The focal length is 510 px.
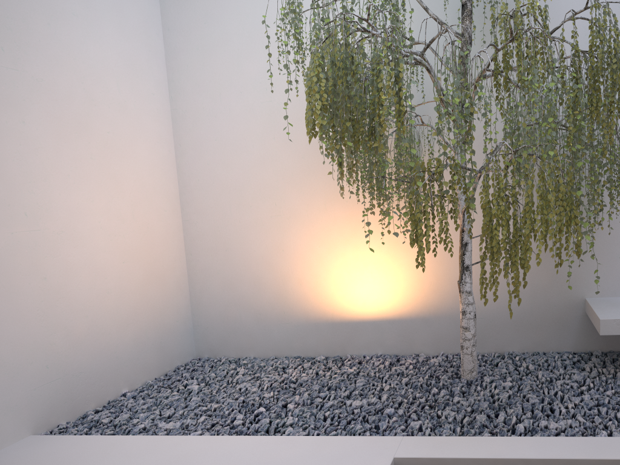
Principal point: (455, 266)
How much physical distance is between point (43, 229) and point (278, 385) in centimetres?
167

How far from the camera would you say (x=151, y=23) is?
12.6 ft

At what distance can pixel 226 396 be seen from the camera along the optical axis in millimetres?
3350

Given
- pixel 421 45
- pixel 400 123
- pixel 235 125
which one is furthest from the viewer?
pixel 235 125

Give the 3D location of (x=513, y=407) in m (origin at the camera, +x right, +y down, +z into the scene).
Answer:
(0.35, 0.80, 2.89)

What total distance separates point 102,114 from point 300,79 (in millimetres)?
1324

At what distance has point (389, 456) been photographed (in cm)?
236

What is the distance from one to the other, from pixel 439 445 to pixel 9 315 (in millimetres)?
2410

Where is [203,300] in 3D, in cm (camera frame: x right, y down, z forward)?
(-206, 28, 421)

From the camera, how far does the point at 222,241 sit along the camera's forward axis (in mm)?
4121

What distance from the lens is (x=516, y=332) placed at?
393cm

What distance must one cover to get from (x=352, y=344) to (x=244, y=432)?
1.39m

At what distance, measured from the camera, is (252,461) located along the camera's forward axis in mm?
2389

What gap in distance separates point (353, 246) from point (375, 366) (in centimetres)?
94

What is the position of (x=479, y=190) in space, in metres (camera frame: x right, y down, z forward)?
(0.19, -0.57, 3.82)

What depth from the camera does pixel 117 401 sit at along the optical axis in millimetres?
3351

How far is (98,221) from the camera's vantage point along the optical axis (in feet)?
10.9

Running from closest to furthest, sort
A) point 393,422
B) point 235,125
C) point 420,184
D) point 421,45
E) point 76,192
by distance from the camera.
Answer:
point 420,184 < point 393,422 < point 76,192 < point 421,45 < point 235,125

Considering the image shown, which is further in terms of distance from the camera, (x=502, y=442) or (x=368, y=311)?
(x=368, y=311)

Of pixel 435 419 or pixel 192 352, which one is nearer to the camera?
pixel 435 419

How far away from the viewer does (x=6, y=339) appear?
270 cm

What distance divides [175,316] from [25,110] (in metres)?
1.76

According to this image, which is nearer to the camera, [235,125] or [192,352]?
[235,125]
